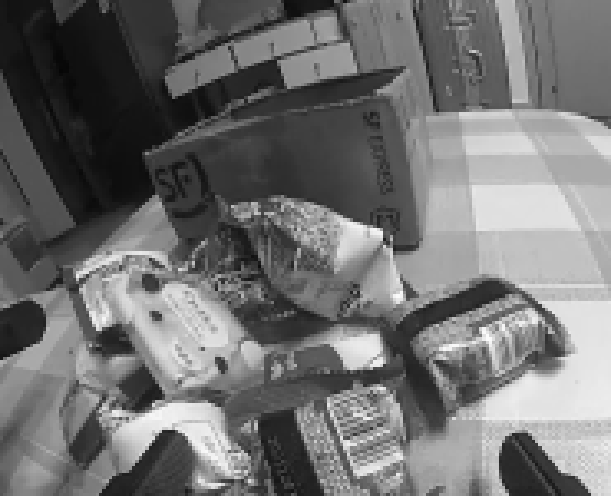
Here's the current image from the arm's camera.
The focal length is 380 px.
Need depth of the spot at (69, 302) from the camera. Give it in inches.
14.5 inches.
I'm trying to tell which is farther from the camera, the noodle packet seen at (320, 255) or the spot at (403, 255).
The spot at (403, 255).
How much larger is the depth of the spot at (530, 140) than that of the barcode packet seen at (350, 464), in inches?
10.0 inches.
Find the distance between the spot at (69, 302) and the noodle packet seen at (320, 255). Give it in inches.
13.8 inches.
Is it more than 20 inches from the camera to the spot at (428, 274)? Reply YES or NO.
NO.
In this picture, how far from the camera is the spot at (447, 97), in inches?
59.3 inches.
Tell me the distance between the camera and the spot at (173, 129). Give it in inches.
76.4 inches.
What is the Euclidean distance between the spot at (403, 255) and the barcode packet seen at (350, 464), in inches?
6.2 inches.
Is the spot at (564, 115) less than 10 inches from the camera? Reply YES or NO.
NO.
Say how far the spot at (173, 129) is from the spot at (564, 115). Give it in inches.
75.7 inches.
